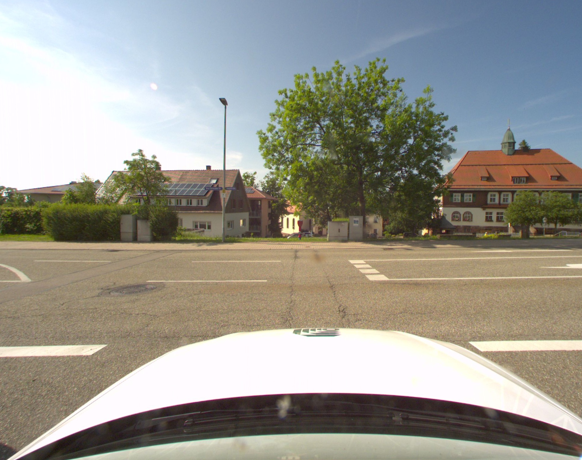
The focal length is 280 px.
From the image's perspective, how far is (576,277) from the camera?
6.67 meters

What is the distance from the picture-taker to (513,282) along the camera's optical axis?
6.42 m

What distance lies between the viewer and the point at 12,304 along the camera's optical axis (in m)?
5.50

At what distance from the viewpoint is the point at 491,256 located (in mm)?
10148

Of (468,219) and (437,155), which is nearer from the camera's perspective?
(437,155)

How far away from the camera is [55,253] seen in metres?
13.3

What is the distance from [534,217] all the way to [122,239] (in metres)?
53.6

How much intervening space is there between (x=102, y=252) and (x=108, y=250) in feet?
3.13

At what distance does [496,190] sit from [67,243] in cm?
6312

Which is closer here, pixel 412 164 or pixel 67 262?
pixel 67 262

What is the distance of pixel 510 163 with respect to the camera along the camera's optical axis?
5372cm

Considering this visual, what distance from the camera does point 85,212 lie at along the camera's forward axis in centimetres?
1714

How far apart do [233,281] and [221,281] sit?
283 mm

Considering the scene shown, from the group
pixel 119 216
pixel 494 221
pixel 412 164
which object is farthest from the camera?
pixel 494 221

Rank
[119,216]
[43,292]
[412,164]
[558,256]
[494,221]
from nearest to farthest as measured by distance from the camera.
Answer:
[43,292]
[558,256]
[412,164]
[119,216]
[494,221]

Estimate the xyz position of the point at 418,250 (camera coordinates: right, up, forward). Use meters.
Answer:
(5.65, -0.90, 12.16)

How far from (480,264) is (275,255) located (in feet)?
23.4

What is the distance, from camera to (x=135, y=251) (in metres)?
13.7

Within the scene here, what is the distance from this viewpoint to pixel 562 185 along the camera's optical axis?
4795 centimetres

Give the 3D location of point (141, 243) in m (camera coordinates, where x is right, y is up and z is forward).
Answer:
(-8.10, -0.72, 16.20)

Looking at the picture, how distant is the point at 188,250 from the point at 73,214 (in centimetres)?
861

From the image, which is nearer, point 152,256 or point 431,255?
point 431,255

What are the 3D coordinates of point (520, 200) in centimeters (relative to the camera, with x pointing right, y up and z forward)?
(3736, 476, 4332)
